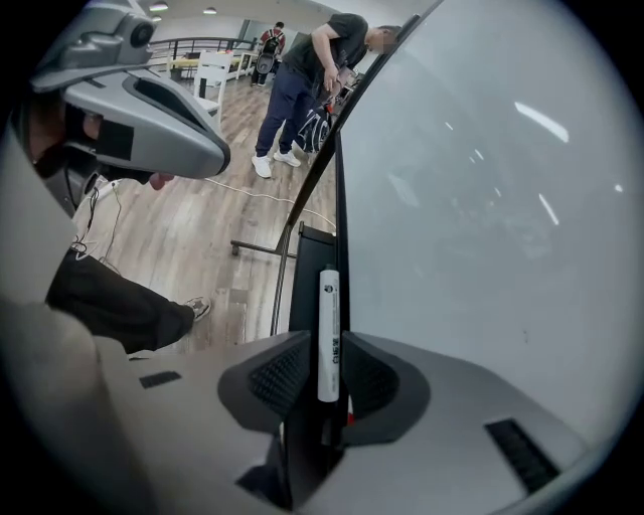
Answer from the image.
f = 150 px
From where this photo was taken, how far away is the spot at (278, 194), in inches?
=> 47.8 in
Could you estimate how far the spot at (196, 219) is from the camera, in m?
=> 0.820 m
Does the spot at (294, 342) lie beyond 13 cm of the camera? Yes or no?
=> No
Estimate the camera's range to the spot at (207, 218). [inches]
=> 33.9 in
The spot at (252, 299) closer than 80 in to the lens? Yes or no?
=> Yes
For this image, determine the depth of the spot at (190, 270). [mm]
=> 714 mm
